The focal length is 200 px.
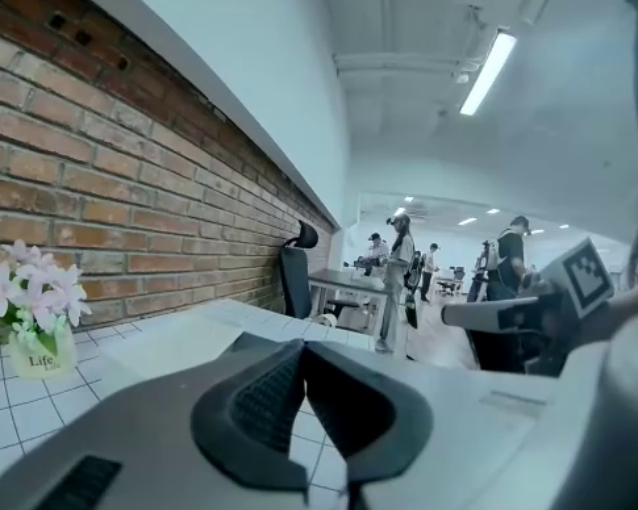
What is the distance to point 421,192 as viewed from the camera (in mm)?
3013

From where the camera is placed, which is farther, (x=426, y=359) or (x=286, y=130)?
(x=426, y=359)

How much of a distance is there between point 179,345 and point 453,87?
312.7 centimetres

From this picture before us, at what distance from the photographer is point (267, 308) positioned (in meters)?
1.245

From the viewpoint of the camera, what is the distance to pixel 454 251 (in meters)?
4.731

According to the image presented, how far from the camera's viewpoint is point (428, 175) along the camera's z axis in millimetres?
2988

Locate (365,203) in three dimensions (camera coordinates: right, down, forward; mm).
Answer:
(1159, -1284, 4827)

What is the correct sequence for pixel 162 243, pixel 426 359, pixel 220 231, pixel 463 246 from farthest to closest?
1. pixel 463 246
2. pixel 426 359
3. pixel 220 231
4. pixel 162 243

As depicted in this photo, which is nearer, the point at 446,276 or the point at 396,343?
the point at 396,343

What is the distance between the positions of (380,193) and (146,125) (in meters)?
3.293

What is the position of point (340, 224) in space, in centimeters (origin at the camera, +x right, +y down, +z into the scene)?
(32.3, -46.7, 298.9)

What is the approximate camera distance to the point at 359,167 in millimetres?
3206

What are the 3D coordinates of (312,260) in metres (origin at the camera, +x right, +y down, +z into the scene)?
(-0.073, 0.068, 2.249)

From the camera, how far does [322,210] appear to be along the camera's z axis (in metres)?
2.053

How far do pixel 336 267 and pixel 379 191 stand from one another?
1.453 m

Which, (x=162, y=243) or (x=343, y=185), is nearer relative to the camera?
(x=162, y=243)

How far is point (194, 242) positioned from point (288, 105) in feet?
2.458

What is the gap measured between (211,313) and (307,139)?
1.070 m

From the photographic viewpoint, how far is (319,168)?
1431mm

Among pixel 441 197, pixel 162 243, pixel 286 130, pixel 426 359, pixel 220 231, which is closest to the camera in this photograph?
pixel 162 243

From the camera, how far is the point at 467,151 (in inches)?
110.63

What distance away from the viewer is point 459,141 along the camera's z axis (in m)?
2.837

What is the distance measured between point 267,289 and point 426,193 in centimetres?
299.4
